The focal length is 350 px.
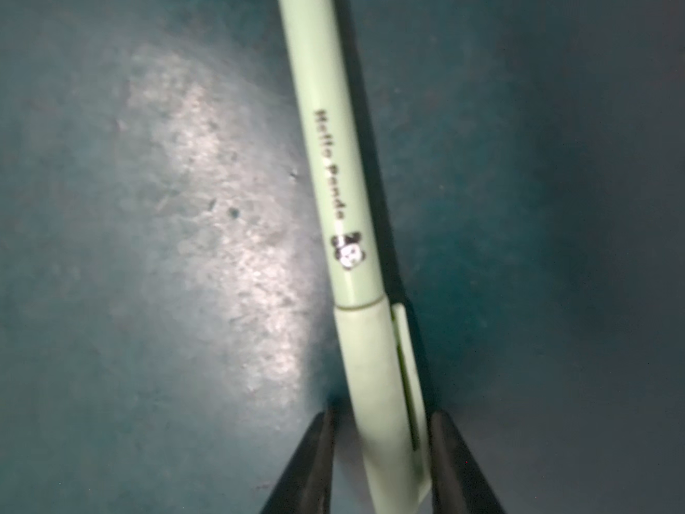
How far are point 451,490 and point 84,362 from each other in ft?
0.332

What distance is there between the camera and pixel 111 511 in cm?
12.0

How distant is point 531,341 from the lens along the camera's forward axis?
88mm

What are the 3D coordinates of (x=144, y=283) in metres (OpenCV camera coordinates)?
(-0.051, 0.006, 0.099)

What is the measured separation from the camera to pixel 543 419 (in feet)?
0.306

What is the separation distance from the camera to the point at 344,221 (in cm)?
7.6

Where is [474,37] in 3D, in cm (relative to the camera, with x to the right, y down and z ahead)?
(3.0, -4.6, 7.3)

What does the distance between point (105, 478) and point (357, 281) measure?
0.100 m

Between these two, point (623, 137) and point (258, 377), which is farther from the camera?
point (258, 377)

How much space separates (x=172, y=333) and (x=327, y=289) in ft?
0.146

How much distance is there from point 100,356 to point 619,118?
145mm

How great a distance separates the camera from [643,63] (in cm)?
6.9

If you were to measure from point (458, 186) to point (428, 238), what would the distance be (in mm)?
14

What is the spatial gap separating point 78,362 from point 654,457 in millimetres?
162

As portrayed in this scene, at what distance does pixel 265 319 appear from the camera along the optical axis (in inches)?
3.83

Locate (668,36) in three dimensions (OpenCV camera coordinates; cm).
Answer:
(7.2, -4.6, 6.7)

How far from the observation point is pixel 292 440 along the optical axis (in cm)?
10.6

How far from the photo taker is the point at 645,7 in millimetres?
66

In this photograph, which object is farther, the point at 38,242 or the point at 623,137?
the point at 38,242

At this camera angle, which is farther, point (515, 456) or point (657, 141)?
point (515, 456)

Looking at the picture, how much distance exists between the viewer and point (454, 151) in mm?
80
